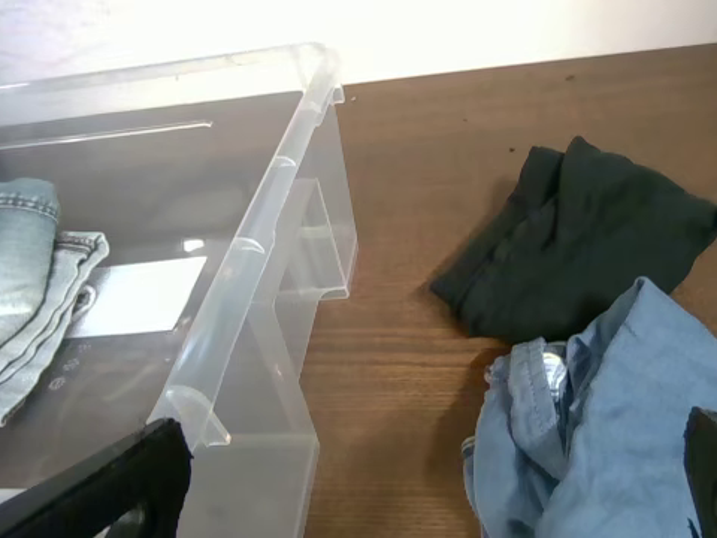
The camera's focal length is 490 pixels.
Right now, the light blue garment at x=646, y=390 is 131 millimetres from the gripper tips.
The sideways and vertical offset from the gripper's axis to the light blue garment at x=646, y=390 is 89 millimetres to the right and 51 millimetres down.
